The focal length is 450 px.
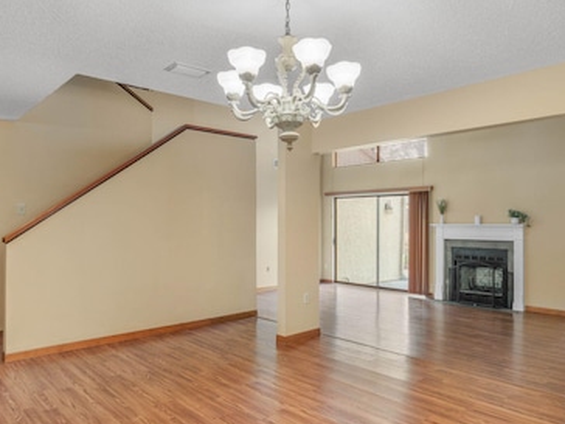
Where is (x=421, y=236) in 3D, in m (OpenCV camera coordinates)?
(2.65, 0.48, 8.34)

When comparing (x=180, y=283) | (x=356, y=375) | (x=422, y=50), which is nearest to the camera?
(x=422, y=50)

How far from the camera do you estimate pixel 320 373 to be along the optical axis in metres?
4.11

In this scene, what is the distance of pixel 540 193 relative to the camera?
6.68 m

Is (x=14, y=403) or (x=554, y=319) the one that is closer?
(x=14, y=403)

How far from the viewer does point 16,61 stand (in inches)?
140

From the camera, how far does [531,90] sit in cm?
359

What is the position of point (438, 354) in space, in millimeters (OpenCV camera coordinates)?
(1664, 1519, 4652)

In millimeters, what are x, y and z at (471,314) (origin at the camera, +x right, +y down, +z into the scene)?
(2869, 1556, 6629)

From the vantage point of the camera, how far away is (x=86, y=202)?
5.07m

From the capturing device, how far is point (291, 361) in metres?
4.48

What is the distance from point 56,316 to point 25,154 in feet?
7.61

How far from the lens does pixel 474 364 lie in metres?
4.33

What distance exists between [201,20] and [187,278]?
375 centimetres

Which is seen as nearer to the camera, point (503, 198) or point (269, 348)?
point (269, 348)

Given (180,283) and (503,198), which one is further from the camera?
(503,198)

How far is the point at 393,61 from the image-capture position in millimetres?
3452

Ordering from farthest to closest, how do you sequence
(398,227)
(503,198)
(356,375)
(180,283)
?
1. (398,227)
2. (503,198)
3. (180,283)
4. (356,375)

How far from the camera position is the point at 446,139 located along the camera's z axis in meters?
7.89

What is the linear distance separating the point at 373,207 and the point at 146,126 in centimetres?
514

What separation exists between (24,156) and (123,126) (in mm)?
1441

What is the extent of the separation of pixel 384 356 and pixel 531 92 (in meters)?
2.87

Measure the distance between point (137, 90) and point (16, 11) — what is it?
447 centimetres
